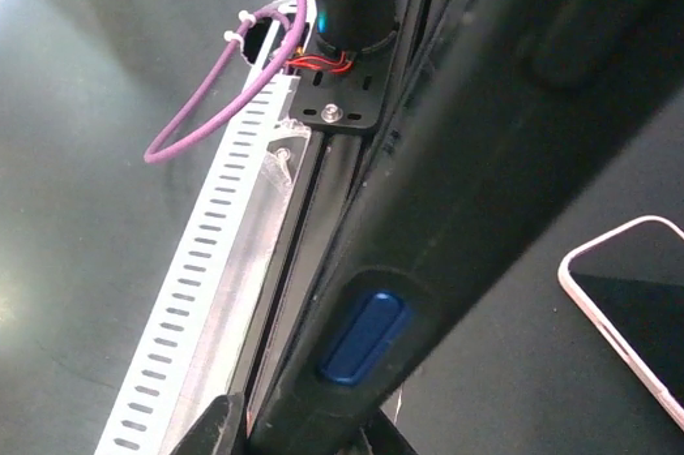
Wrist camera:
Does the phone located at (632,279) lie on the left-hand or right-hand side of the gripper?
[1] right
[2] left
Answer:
[1]
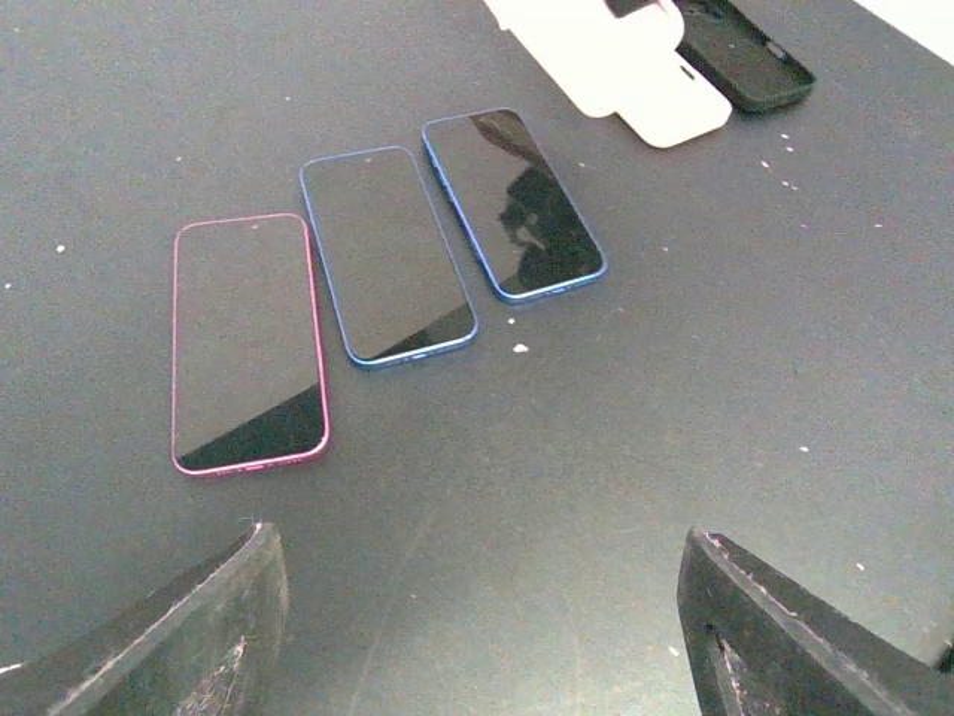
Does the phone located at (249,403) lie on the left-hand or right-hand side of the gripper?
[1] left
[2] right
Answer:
[1]
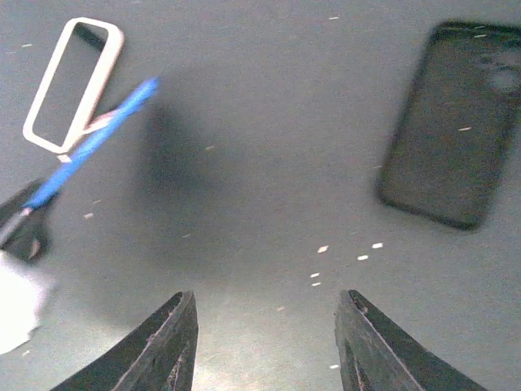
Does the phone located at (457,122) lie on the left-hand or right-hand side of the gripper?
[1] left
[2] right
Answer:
[2]
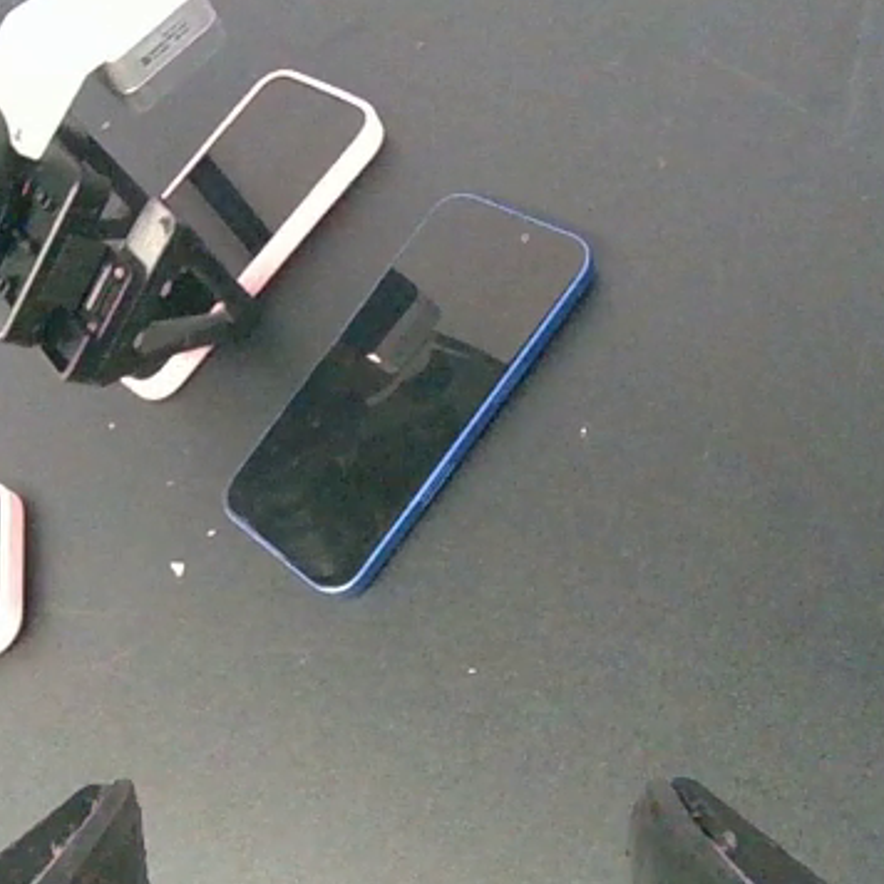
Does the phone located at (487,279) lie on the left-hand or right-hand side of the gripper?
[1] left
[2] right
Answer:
[2]
